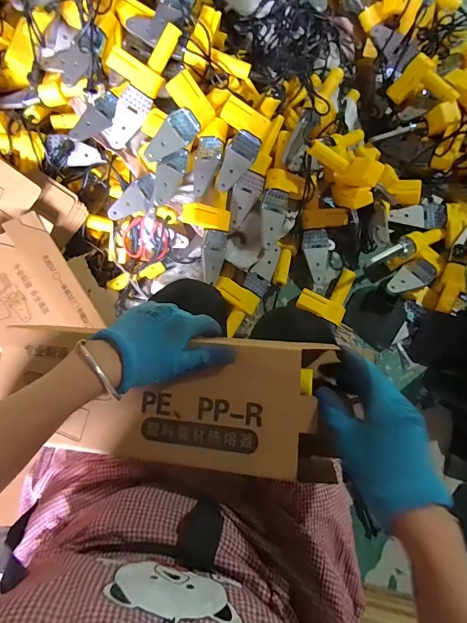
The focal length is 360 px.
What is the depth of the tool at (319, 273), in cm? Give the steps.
Edges: (324, 230), (316, 316)
Real size parallel to the image plane ≈ 21.5 cm
Size in pixels = √((324 - 316)² + (316 - 230)²) = 86 px
Distance = focal length · real size / size in pixels = 360 · 21.5 / 86 = 90.0 cm
